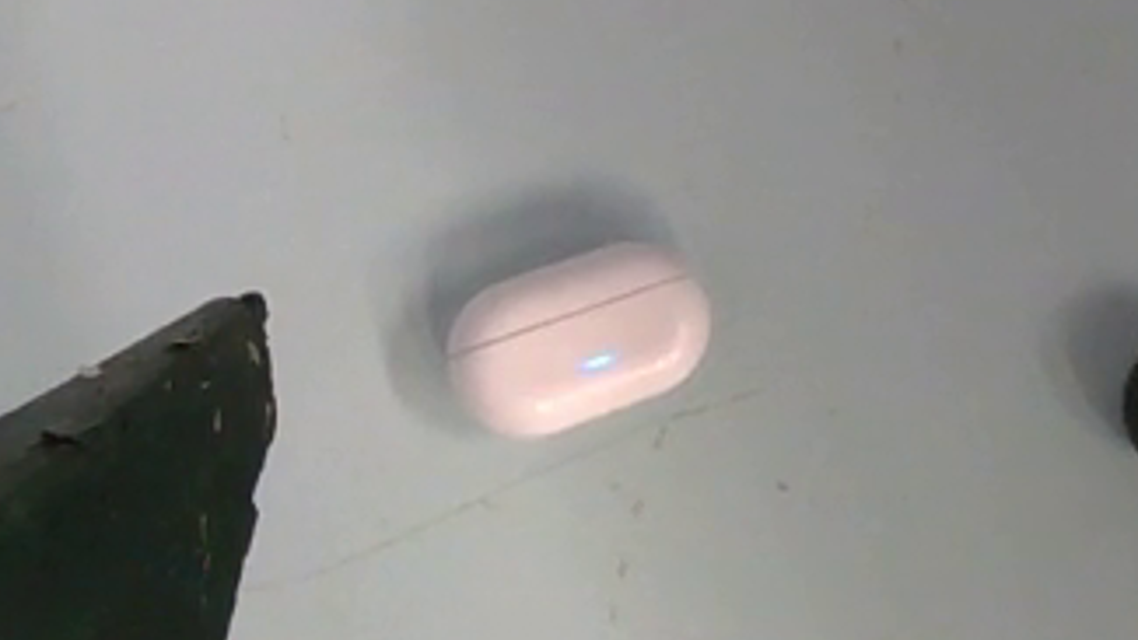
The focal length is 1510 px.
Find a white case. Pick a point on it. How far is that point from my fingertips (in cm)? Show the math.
Where the fingertips would meet: pixel (709, 335), depth ≈ 14.9 cm
White case: pixel (579, 337), depth ≈ 37.8 cm
Ahead = object depth − fingertip depth = 37.8 − 14.9 = 22.9 cm
Right of the fingertips ≈ -3.5 cm
Down from the fingertips ≈ 3.0 cm
Straight-line distance = √(ahead² + right² + down²) = √(22.9² + (-3.5)² + 3.0²) = 23.4 cm
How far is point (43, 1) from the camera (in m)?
0.39
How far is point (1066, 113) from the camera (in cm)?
43.8
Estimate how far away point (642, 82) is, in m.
0.42
